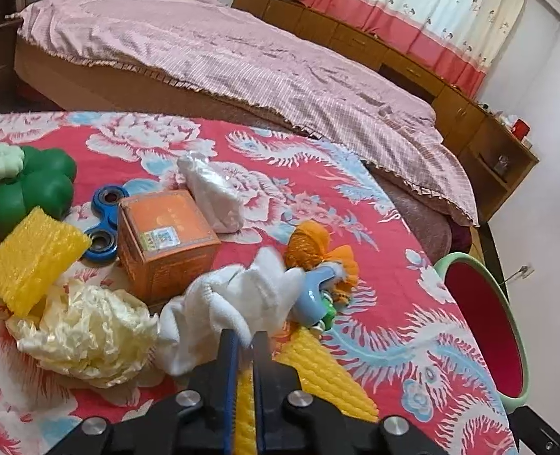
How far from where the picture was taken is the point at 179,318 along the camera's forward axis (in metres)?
0.12

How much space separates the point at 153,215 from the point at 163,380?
0.09m

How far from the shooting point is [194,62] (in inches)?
30.02

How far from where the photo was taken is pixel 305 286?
0.17m

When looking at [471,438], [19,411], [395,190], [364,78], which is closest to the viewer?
[19,411]

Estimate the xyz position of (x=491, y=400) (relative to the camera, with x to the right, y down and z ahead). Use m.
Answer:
(0.216, 0.160, 0.214)

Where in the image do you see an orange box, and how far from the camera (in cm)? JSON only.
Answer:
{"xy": [165, 239], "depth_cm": 14.3}

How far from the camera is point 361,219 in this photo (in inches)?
12.99

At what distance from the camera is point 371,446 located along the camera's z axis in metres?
0.06

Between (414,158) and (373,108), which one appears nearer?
(414,158)

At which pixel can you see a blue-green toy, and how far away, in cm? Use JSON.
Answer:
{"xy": [317, 302], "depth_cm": 16.7}

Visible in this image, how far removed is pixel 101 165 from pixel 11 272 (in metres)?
0.15

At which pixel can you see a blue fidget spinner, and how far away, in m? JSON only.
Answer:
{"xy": [105, 217], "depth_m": 0.190}

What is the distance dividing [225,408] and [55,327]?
8.5 centimetres

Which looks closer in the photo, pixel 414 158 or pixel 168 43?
pixel 414 158

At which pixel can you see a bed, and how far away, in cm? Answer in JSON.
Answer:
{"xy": [233, 55], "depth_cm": 83.7}

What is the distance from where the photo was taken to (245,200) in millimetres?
272

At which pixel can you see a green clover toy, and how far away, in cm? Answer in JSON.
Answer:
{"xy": [20, 192], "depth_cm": 15.1}

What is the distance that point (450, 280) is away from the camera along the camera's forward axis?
1.378ft

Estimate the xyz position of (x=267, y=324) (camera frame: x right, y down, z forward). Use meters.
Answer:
(-0.005, 0.040, 0.123)

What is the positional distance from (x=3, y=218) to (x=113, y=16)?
130.2 cm

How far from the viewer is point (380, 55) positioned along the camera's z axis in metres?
2.47

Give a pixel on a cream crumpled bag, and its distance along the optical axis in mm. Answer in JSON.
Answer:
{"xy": [88, 334], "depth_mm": 104}
